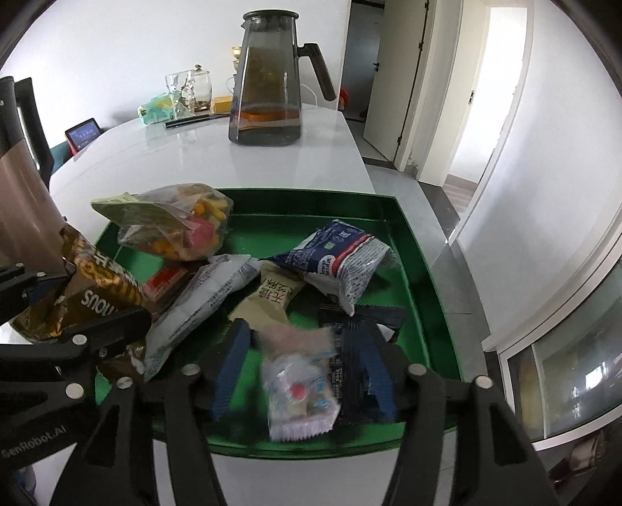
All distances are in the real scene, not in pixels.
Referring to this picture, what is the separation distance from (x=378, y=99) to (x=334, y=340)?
279.5cm

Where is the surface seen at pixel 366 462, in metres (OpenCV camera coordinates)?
(0.040, 0.128, 0.108)

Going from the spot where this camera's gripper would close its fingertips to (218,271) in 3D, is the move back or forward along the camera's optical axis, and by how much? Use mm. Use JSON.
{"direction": "forward", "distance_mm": 27}

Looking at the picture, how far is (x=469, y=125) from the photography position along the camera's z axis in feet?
5.04

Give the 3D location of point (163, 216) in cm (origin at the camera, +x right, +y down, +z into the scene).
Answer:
(-8.9, -2.8, 13.0)

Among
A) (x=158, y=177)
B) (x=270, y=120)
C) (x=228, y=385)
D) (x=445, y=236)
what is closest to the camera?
(x=228, y=385)

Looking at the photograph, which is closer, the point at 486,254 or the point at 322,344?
the point at 322,344

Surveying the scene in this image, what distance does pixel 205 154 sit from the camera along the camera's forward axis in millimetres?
349

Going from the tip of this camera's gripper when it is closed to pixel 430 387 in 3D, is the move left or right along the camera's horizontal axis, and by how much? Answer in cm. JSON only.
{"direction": "right", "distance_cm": 4.1}

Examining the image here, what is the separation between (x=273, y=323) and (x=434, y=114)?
7.192 feet

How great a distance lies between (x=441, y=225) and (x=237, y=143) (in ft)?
5.45

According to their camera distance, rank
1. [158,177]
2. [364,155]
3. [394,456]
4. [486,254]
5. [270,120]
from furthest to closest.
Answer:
1. [364,155]
2. [486,254]
3. [270,120]
4. [158,177]
5. [394,456]

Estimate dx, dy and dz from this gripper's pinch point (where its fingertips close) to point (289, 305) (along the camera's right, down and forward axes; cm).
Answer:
(-1.2, -0.3, 4.5)

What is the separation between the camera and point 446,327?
0.14 metres

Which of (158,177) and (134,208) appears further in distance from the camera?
(158,177)

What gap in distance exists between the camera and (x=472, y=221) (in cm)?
118.1

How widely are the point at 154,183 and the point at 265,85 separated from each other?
0.23 metres

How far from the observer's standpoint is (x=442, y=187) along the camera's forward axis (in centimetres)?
200.7

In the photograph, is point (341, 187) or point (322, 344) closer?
point (322, 344)

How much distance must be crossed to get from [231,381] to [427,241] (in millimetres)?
1598

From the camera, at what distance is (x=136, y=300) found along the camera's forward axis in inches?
4.21

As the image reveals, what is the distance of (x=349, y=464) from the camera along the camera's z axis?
0.11 metres

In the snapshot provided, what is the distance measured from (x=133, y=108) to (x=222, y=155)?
79.5 centimetres

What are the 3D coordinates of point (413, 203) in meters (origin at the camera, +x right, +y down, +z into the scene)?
(0.873, -0.456, 1.720)

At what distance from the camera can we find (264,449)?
0.11 m

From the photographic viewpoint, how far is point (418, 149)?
187.6cm

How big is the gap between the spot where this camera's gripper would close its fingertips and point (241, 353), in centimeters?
4.2
